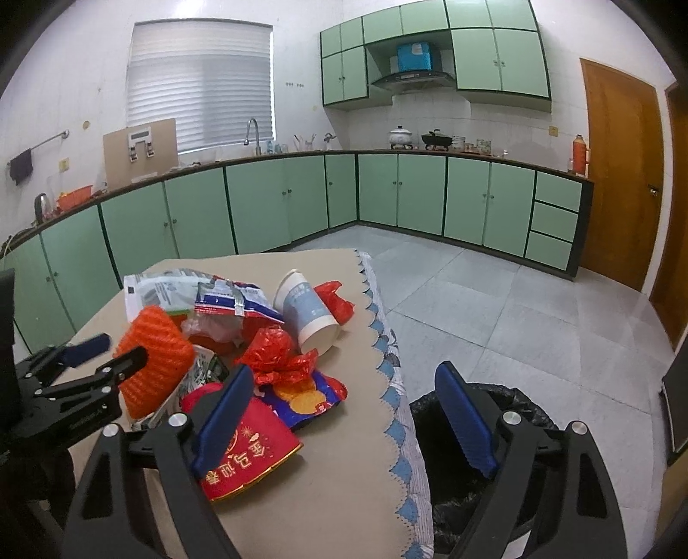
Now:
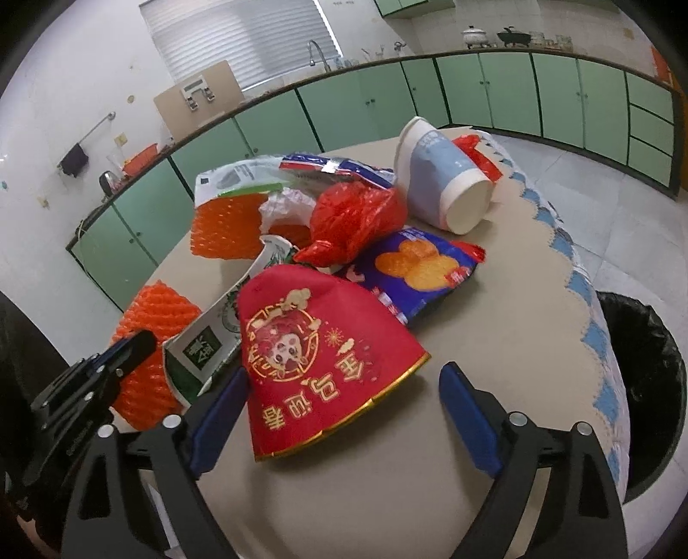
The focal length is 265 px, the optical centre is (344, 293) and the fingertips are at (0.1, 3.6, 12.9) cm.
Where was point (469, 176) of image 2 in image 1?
[320, 322]
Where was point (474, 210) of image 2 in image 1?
[324, 341]
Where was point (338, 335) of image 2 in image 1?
[249, 430]
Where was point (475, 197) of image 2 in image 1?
[324, 335]
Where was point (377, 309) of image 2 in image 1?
[272, 417]
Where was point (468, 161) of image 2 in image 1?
[322, 308]
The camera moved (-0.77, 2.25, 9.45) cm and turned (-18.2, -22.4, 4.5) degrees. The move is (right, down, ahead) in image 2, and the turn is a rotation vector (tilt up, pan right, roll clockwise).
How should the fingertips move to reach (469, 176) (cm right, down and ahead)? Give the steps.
Match in image 1: (320, 322)
Lens distortion: too large to triangulate
Depth by eye ≈ 14.8 cm
Right of the camera ≈ 8.3 cm
Down from the camera ≈ -7.6 cm
From the fingertips = (right, down, depth) − fingertips = (8.3, -7.6, 14.8) − (0.1, 3.6, 12.9) = (8.2, -11.2, 1.9) cm
Between the fingers? no
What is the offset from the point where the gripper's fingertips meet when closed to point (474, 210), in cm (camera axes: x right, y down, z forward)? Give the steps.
Match in image 1: (324, 341)
Lens distortion: too large to triangulate
Depth by eye ≈ 16.6 cm
Right of the camera ≈ 9.3 cm
Down from the camera ≈ -5.9 cm
From the fingertips = (right, down, depth) − fingertips = (9.3, -5.9, 16.6) − (0.1, 3.6, 12.9) = (9.2, -9.5, 3.7) cm
Between the fingers? no
